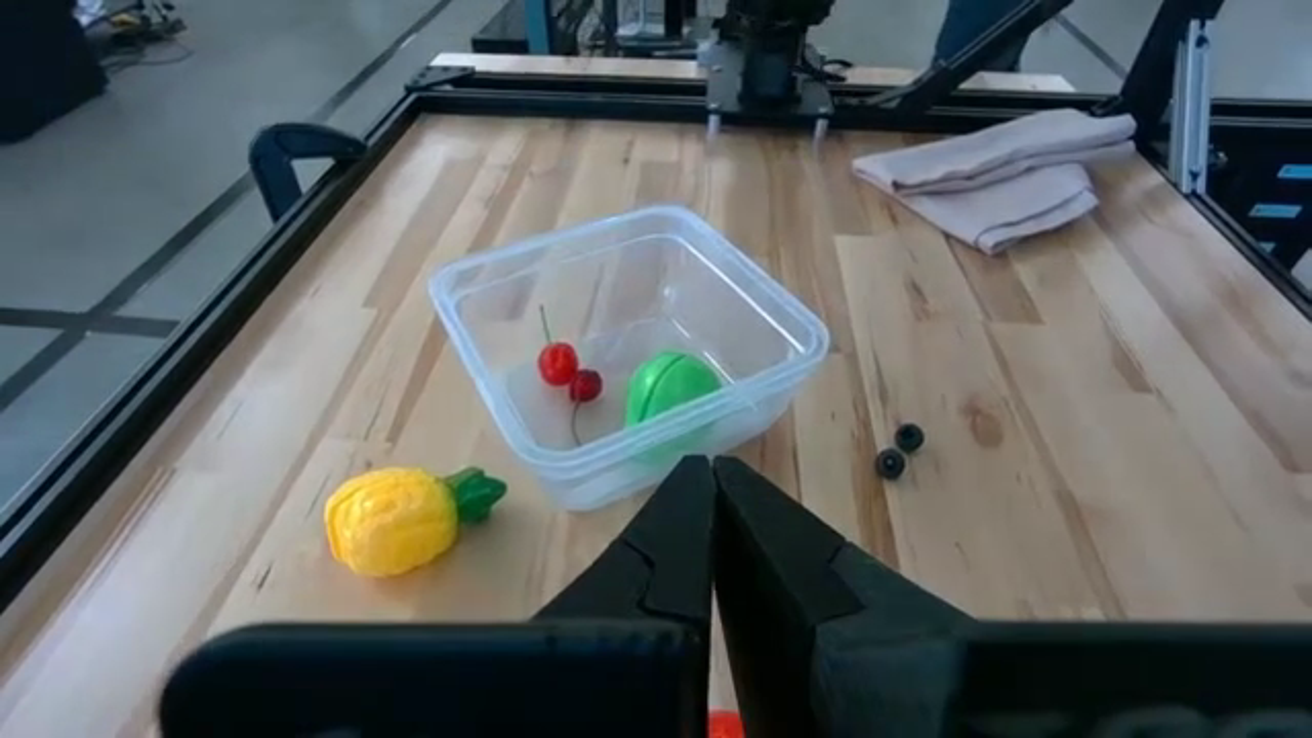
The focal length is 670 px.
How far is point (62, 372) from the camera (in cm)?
177.1
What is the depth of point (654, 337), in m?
0.436
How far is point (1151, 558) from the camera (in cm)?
31.7
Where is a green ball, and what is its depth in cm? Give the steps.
Location: (671, 386)
Edge pixels: (626, 399), (709, 363)
Size in the image = √((709 − 626)² + (399 − 363)²) = 90 px
Physical size ≈ 4.8 cm
Depth = focal length × physical size ÷ size in the image = 670 × 4.8 ÷ 90 = 35.7 cm
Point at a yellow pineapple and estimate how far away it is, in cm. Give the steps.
Location: (394, 519)
Edge pixels: (324, 521), (482, 521)
Size in the image = 482 − 324 = 158 px
Physical size ≈ 7.2 cm
Depth = focal length × physical size ÷ size in the image = 670 × 7.2 ÷ 158 = 30.5 cm
